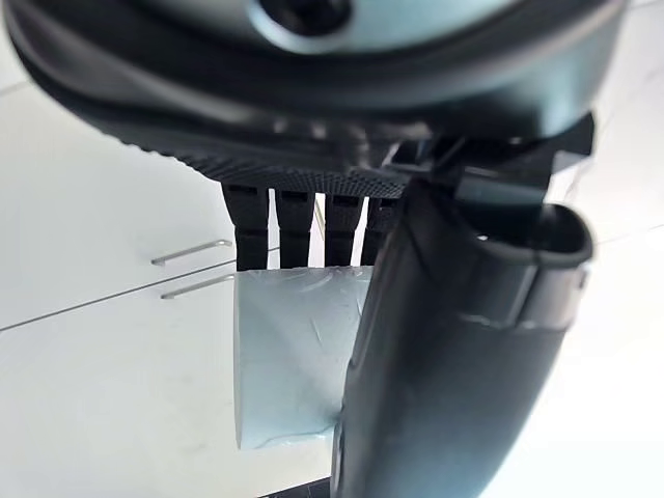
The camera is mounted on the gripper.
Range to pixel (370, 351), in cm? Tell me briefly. 6.9 cm or so.
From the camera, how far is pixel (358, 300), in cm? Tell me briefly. That's 11.2 cm.
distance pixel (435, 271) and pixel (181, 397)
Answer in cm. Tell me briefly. Roughly 63.5 cm.
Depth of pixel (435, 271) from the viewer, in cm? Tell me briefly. Estimated at 5.3 cm.
